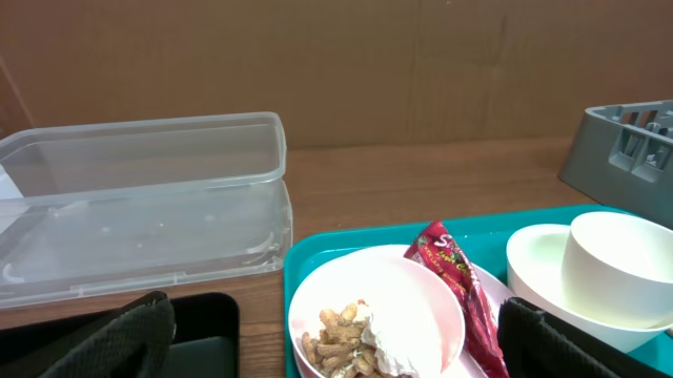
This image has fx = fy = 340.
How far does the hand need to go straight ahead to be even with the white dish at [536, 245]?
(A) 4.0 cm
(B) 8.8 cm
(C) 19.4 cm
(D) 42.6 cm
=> C
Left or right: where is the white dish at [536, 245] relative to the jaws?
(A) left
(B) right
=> B
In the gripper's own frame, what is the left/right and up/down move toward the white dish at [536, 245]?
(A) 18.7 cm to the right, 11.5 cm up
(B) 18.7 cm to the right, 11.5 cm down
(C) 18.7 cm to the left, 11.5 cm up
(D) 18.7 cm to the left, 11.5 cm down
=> B
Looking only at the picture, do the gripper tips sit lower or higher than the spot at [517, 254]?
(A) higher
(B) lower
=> B
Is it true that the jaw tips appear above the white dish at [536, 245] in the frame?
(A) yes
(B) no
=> B
